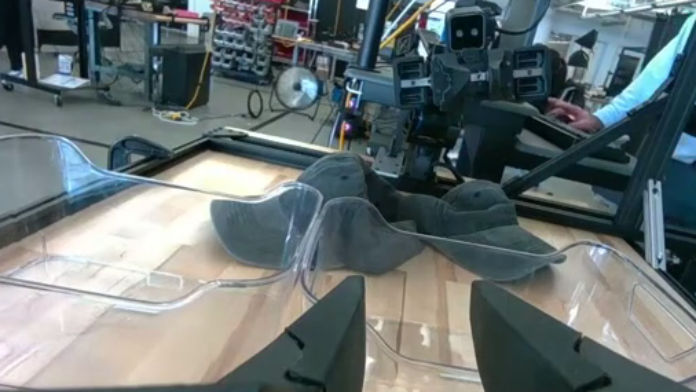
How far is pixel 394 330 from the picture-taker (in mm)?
387

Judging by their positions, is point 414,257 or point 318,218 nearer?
point 318,218

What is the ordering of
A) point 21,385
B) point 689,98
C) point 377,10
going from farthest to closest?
point 377,10 > point 689,98 > point 21,385

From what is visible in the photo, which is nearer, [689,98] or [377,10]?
[689,98]

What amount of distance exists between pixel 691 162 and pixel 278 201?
2.409 ft

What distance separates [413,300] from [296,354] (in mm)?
387

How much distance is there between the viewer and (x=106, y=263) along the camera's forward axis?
406 mm

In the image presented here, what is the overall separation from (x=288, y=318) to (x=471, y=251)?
0.745 feet

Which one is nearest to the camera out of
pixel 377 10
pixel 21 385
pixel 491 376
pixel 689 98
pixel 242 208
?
pixel 491 376

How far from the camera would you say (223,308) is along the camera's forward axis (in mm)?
373

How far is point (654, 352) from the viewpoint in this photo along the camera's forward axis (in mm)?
391

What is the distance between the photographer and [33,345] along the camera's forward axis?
11.91 inches

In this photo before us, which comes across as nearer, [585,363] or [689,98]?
[585,363]

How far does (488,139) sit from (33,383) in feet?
3.35

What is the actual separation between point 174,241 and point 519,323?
436mm

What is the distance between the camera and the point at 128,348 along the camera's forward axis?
31.4 centimetres

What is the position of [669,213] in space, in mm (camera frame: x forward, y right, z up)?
(764, 588, -32)

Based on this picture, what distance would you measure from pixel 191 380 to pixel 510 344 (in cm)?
27.3

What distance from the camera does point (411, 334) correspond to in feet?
1.26

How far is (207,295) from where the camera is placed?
0.39 m

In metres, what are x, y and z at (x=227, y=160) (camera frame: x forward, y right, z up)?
(0.785, -0.204, 0.060)

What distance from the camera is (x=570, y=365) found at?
0.204 ft

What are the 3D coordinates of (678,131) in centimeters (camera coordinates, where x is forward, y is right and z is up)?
(64.9, 51.1, 10.1)
